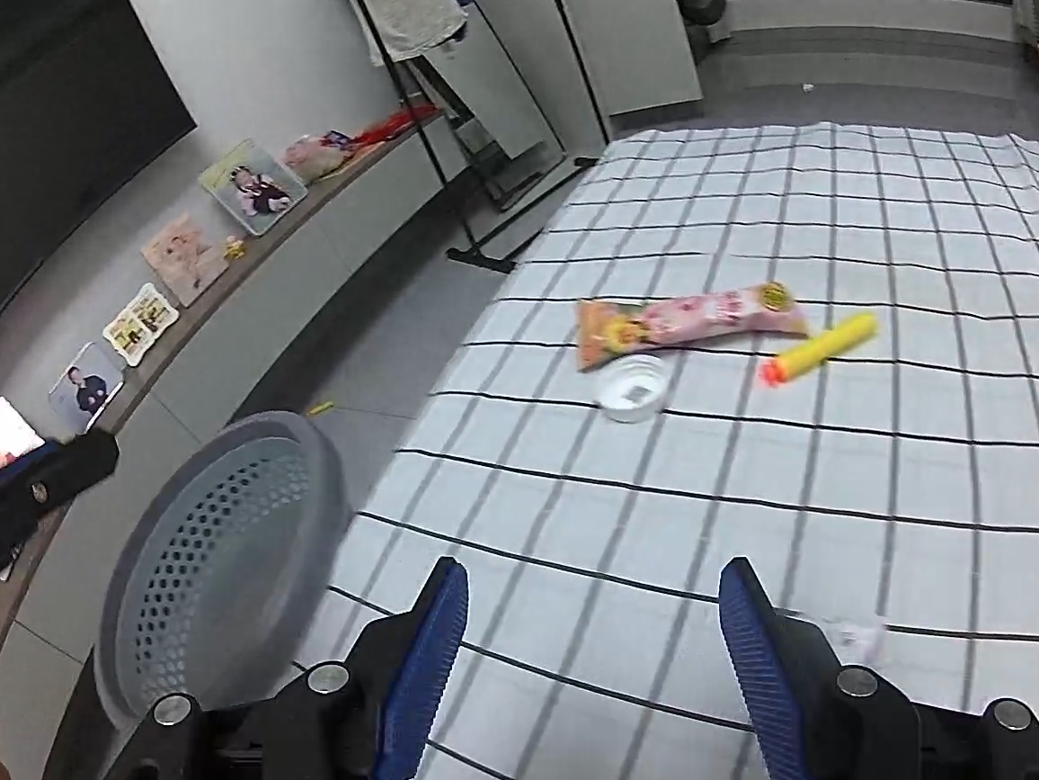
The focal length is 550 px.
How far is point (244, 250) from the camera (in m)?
1.051
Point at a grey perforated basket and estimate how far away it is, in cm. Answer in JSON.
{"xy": [231, 552], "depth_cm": 42.8}
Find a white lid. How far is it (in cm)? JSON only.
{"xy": [633, 390], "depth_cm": 29.7}
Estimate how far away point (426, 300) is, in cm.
137.5
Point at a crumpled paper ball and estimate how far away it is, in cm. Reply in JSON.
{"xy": [860, 635], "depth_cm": 18.1}
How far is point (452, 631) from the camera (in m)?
0.104
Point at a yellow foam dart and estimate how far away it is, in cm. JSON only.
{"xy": [820, 347], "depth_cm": 26.6}
